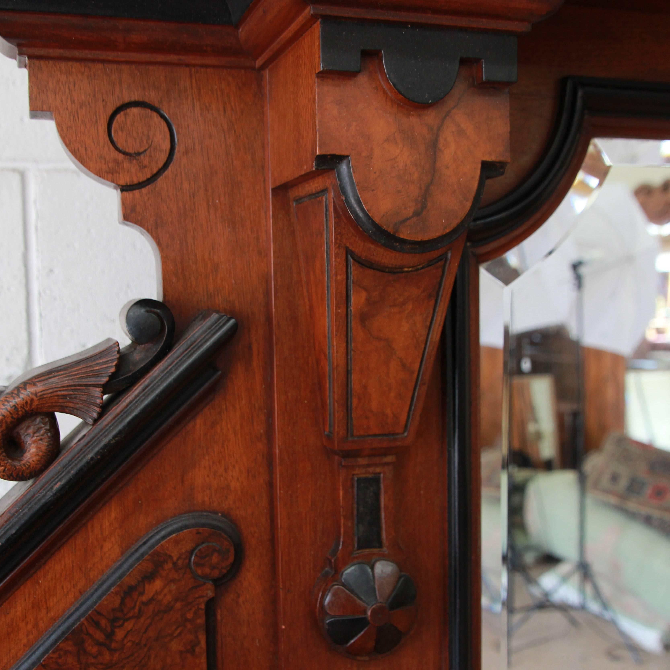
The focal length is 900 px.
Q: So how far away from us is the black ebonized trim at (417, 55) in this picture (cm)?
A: 49.4 cm
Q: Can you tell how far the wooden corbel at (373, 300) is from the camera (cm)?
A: 52.4 cm
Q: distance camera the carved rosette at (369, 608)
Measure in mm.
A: 567 mm
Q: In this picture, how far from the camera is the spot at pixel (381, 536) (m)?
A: 0.576 m
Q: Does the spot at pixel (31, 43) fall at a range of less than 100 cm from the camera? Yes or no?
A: Yes
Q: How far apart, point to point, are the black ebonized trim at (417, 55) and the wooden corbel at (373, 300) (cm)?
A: 14.0 cm
